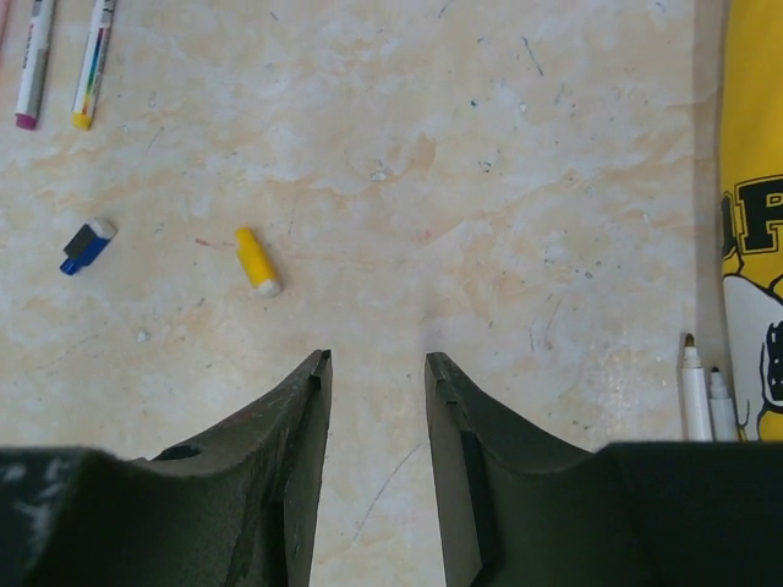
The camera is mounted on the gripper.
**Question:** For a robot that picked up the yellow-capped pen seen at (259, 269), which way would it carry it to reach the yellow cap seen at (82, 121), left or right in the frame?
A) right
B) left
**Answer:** B) left

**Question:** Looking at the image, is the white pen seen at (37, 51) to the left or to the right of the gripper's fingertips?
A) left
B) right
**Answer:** A) left

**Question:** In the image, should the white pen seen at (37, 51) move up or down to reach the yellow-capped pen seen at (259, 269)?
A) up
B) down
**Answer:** B) down

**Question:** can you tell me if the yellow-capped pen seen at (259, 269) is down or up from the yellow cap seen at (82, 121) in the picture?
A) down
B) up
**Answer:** A) down

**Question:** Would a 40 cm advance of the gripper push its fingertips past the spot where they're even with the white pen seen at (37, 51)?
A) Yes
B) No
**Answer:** A) Yes

